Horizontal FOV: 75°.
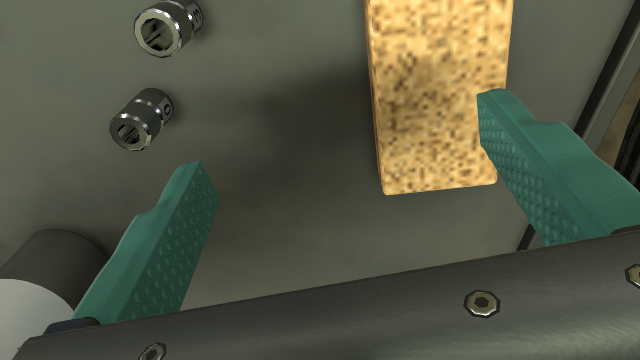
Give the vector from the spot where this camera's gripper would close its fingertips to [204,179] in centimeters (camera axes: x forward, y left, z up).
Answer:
(0.2, 4.9, -1.0)

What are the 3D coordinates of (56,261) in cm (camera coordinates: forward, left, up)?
(26.7, 17.0, -5.2)

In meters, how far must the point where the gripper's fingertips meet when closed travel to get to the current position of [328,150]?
0.098

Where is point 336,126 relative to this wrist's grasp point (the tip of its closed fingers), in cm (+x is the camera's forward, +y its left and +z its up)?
(8.9, -0.3, 2.1)

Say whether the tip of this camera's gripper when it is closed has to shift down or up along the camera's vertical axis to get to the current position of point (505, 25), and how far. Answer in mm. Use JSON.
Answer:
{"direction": "up", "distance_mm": 57}

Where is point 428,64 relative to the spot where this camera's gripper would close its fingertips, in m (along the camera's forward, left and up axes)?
(0.038, -0.043, 0.043)

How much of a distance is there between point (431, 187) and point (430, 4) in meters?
0.095

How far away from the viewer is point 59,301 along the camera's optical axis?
253 millimetres

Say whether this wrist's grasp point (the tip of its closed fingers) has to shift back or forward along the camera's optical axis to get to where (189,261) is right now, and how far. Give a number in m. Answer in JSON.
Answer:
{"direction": "back", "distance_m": 0.022}

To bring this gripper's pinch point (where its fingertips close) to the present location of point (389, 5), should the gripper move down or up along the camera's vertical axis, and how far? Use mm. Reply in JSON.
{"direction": "up", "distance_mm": 64}

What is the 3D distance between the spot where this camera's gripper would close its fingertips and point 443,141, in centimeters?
8.3

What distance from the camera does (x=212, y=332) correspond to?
0.066 metres

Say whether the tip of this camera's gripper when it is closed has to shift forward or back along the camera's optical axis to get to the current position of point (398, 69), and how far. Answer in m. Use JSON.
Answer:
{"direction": "forward", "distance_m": 0.040}

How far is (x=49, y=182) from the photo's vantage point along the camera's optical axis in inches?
10.59

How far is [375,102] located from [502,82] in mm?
60

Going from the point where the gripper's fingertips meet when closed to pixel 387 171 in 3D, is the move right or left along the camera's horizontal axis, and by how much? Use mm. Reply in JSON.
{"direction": "right", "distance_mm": 30}

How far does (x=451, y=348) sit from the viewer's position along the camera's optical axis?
5.3 centimetres

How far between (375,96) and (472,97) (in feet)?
0.152

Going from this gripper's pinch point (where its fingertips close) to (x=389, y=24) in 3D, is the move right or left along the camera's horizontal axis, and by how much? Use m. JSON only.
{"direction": "right", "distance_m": 0.024}

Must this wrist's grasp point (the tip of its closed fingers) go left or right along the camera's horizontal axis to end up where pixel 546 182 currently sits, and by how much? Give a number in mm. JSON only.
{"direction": "right", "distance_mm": 44}
